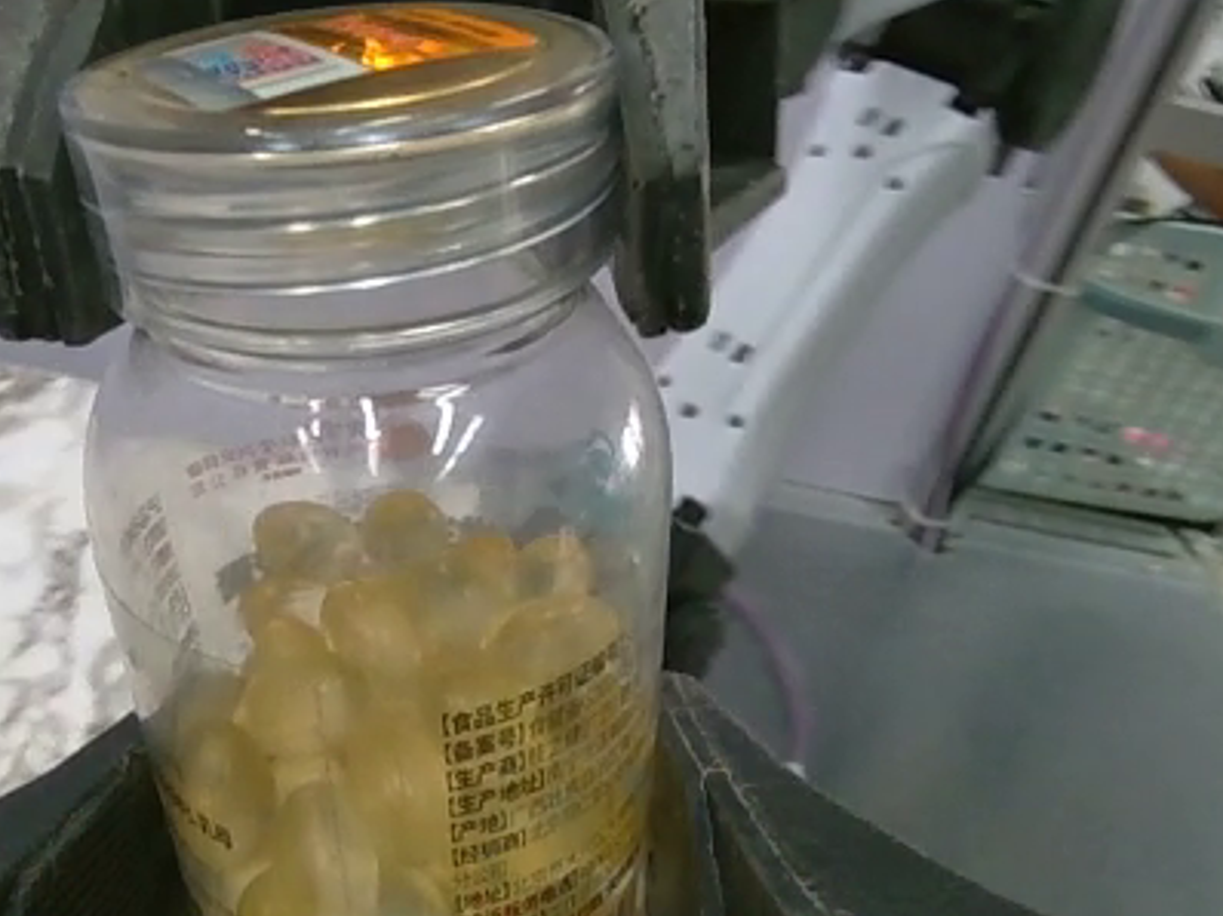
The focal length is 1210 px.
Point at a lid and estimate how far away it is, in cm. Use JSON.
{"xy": [311, 155], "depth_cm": 7.7}
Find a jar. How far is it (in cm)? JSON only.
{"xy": [382, 468], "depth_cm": 8.8}
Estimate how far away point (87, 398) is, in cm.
72.6
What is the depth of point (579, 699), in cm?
9.9
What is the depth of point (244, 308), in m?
0.083
